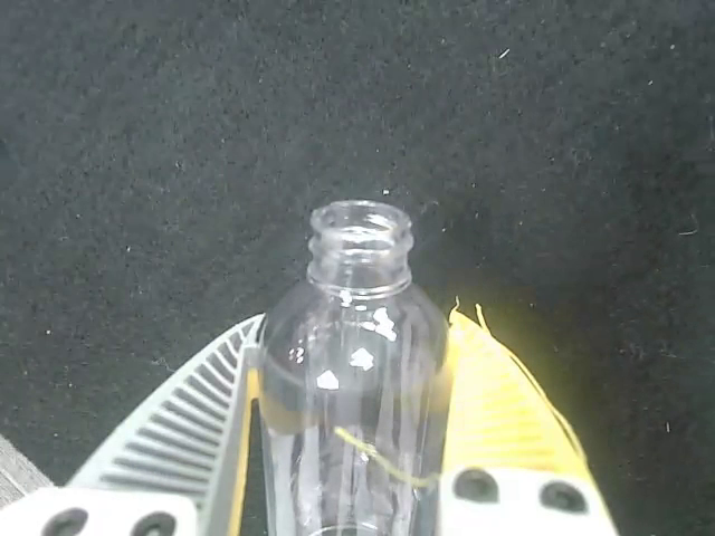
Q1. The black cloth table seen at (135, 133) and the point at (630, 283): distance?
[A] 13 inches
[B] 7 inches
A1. [B] 7 inches

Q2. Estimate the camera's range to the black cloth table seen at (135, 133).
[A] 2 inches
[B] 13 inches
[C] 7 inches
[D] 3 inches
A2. [C] 7 inches

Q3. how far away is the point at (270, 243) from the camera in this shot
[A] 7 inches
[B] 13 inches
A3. [A] 7 inches

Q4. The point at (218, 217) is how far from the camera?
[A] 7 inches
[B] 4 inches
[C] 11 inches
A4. [A] 7 inches

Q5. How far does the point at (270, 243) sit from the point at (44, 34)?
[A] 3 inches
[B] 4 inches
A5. [B] 4 inches

